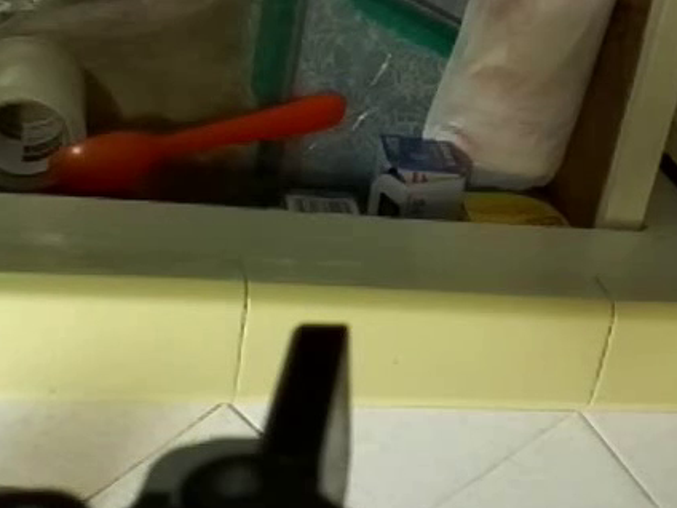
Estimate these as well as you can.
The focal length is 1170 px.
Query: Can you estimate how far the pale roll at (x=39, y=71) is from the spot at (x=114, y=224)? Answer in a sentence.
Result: The spot at (x=114, y=224) and the pale roll at (x=39, y=71) are 10.5 cm apart.
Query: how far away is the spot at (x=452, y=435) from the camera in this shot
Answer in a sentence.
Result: The distance from the camera to the spot at (x=452, y=435) comes out to 50.8 cm.
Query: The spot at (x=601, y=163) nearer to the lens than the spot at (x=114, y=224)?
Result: no
